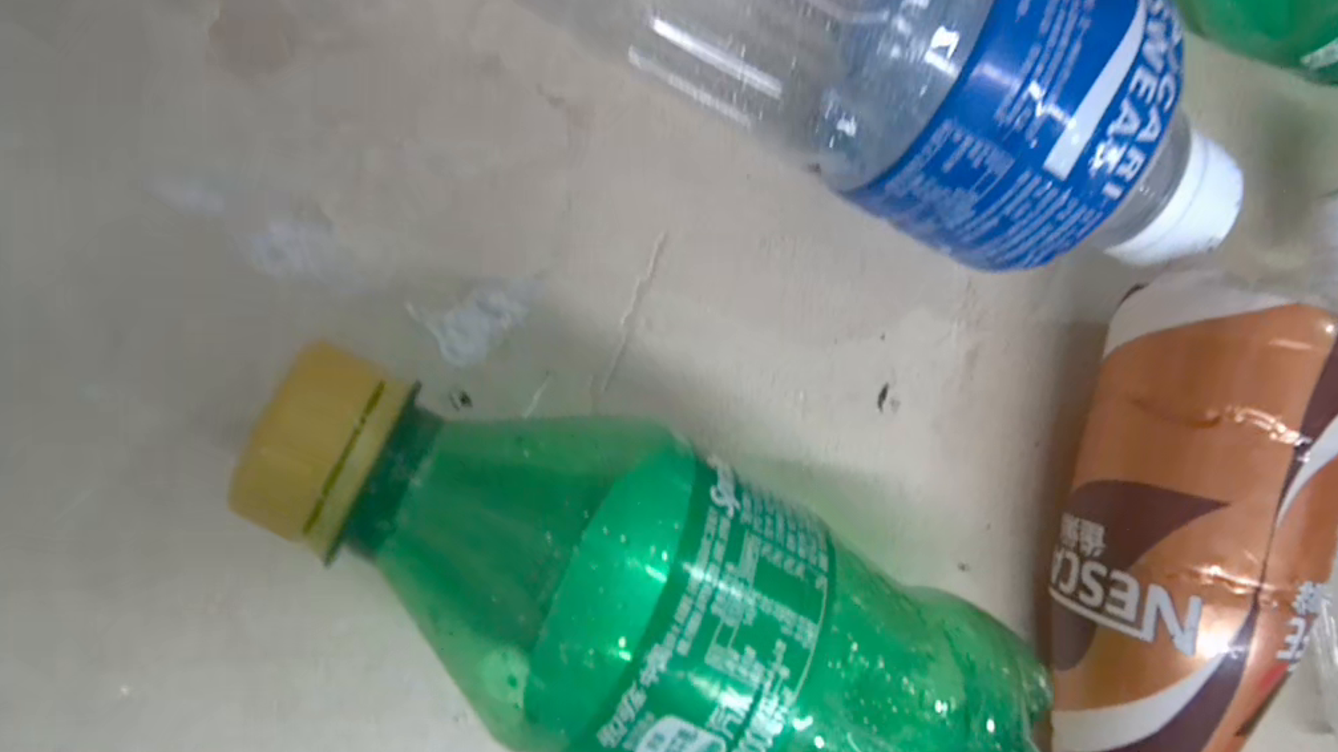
> Real-world size check: the yellow cap seen at (322, 433) or the green bottle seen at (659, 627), which is smaller?
a: the green bottle b: the yellow cap
b
> Is the green bottle to the right of the yellow cap seen at (322, 433) or to the left of it, in the image?
a: right b: left
a
> To get to the green bottle, does the yellow cap seen at (322, 433) need to travel up or down in the frame?
a: down b: up
a
